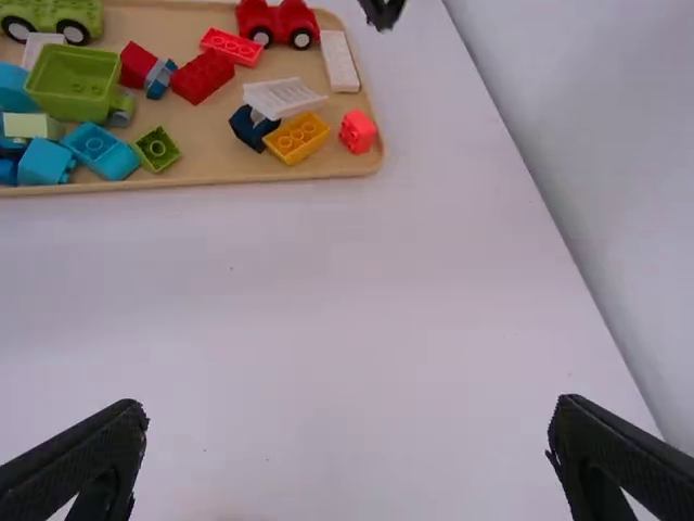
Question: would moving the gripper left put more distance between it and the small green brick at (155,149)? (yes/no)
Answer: No.

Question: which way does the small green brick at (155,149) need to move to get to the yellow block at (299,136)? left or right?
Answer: Right.

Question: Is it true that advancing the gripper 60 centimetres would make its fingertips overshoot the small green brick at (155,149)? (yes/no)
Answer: Yes.

